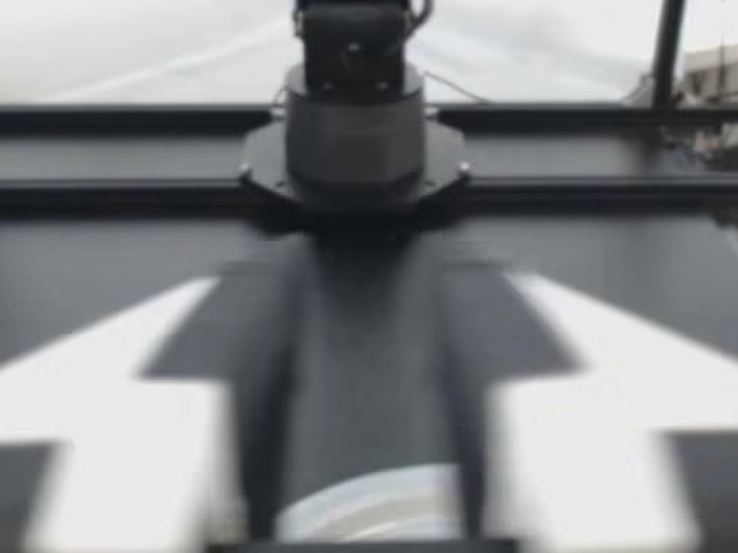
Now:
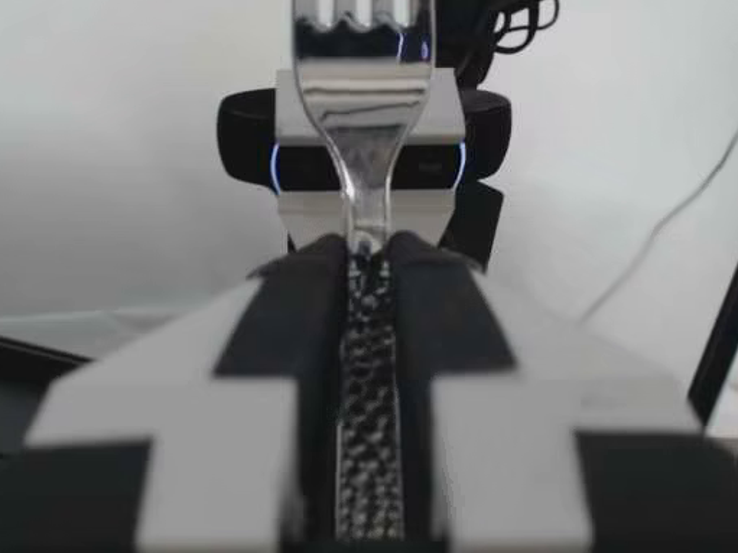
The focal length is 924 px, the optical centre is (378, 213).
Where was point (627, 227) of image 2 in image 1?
out of view
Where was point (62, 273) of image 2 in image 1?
[109, 45]
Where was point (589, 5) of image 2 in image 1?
out of view
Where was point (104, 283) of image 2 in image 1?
[146, 44]
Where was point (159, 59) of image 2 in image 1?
out of view
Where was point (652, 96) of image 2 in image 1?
out of view
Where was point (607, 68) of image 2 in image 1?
out of view
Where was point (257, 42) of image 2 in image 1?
out of view
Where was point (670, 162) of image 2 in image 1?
out of view
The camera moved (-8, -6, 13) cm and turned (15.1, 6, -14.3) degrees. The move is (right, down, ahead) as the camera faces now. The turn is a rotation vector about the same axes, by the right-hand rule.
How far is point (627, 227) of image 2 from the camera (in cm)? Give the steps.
In image 1: out of view, so can't triangulate
Depth ≈ 89.7 cm
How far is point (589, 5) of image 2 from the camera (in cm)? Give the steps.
In image 1: out of view, so can't triangulate
Depth ≈ 82.4 cm
